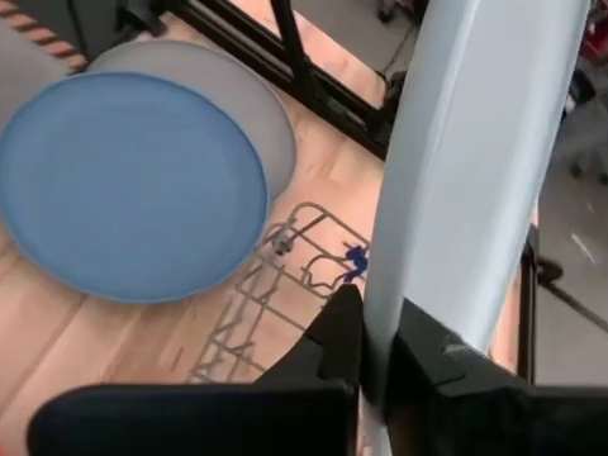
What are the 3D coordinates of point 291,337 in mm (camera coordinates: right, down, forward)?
(-13, 130, 485)

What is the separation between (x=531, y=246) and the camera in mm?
746

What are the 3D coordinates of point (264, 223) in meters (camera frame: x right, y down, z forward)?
(-0.046, -0.005, 0.482)

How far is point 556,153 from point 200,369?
9.007 feet

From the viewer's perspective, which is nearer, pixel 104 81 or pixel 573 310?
pixel 104 81

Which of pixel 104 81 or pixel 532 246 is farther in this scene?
pixel 532 246

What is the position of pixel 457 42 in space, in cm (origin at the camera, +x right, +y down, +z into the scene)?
(2.7, -3.2, 6.9)

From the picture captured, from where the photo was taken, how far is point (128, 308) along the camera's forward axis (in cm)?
41.9

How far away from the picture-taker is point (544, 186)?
8.295ft

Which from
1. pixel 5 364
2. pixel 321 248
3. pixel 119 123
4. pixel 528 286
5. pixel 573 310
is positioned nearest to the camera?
pixel 5 364

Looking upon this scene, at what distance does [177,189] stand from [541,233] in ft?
7.84

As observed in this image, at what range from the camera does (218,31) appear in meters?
0.61

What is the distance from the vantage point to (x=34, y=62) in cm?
48.5

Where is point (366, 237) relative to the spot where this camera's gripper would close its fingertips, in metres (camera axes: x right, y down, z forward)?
(0.076, -0.005, 0.488)

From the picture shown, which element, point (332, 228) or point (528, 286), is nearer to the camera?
point (332, 228)

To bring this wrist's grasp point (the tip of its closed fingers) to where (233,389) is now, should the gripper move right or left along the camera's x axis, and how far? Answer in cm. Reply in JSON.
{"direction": "left", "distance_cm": 2.3}

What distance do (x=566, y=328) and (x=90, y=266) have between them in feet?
7.70

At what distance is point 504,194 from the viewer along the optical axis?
167 millimetres

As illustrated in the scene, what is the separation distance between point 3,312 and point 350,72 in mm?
617

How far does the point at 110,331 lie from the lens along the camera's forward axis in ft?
1.33

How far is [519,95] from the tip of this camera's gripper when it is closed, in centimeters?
10.9

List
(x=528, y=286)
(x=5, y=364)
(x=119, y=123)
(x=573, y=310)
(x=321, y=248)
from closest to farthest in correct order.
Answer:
(x=5, y=364) < (x=119, y=123) < (x=321, y=248) < (x=528, y=286) < (x=573, y=310)

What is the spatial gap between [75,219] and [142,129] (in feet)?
0.42

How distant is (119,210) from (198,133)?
0.438 ft

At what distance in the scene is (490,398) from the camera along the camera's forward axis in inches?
1.63

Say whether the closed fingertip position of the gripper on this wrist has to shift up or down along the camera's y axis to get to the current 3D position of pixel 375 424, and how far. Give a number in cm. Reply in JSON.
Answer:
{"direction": "down", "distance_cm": 2.3}

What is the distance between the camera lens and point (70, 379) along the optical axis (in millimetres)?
375
